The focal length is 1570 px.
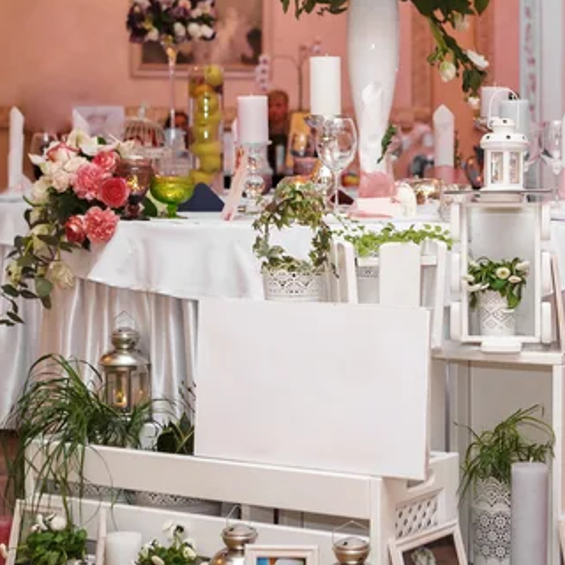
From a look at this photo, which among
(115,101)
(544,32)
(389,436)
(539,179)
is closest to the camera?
(389,436)

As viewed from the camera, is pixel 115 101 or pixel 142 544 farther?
pixel 115 101

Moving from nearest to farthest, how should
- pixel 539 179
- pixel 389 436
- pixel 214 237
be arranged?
pixel 389 436, pixel 214 237, pixel 539 179

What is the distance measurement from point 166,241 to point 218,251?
0.14 m

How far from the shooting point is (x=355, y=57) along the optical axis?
4.24 meters

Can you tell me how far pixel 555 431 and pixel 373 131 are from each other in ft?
3.42

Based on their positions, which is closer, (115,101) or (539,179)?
(539,179)

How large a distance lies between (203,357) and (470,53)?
5.21 ft

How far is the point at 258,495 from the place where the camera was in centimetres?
331

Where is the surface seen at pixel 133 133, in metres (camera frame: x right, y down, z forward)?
(-0.46, -0.46, 4.78)

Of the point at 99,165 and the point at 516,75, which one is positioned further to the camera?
the point at 516,75

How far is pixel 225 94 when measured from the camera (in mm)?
11027

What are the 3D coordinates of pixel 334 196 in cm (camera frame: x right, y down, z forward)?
(13, -21, 390)

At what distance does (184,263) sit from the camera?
3.85 m

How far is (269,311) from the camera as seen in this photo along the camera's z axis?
11.0 feet

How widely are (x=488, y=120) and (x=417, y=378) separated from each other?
2.58ft

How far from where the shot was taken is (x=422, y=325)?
318cm

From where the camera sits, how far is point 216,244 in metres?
3.82

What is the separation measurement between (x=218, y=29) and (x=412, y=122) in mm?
1511

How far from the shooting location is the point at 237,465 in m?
3.33

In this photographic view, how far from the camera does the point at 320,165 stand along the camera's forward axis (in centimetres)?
389

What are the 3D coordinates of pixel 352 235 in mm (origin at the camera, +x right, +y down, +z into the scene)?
(156, -105, 3508)

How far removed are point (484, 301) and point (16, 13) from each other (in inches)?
307
